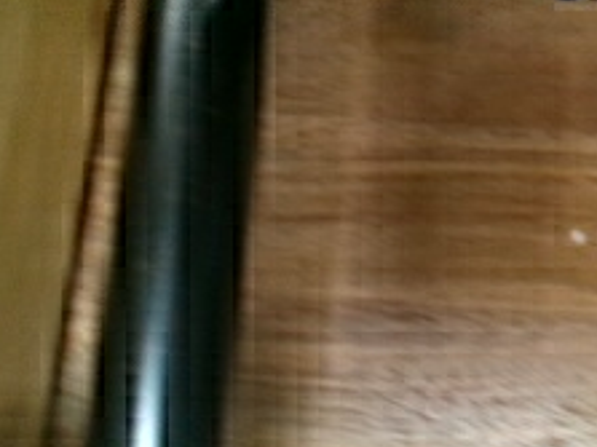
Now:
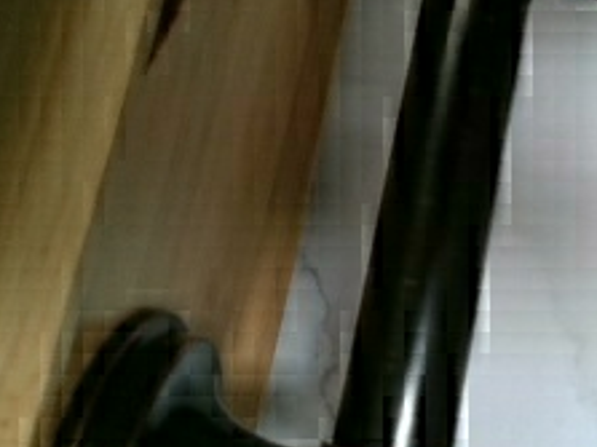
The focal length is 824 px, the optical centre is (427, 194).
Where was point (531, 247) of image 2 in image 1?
out of view
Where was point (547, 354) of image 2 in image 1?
out of view
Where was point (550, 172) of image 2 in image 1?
out of view
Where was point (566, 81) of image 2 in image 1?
out of view
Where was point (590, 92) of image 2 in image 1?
out of view
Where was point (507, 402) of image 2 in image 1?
out of view
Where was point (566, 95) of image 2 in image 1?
out of view
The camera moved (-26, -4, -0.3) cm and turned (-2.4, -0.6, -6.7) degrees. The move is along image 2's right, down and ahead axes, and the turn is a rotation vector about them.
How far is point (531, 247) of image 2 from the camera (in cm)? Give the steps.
Same point in image 1: out of view, so can't triangulate
Depth ≈ 23.5 cm
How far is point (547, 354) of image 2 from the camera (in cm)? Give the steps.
Same point in image 1: out of view, so can't triangulate
Depth ≈ 22.9 cm
